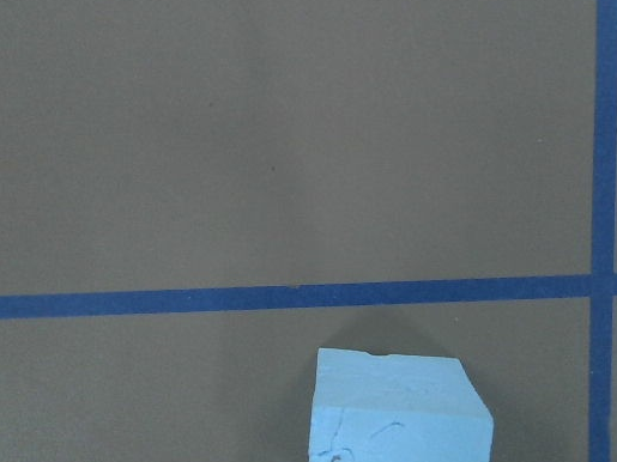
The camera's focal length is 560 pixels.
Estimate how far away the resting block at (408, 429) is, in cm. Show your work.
Real span ≈ 6.0 cm
Edges: (310, 423), (491, 435)
Span in the image = √((491 − 310)² + (435 − 423)²) = 181 px
Distance = focal length × real span ÷ span in the image = 560 × 6.0 ÷ 181 = 18.6 cm
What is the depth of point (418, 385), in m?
0.208
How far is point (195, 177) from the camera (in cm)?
23.1
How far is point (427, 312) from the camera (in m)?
0.241
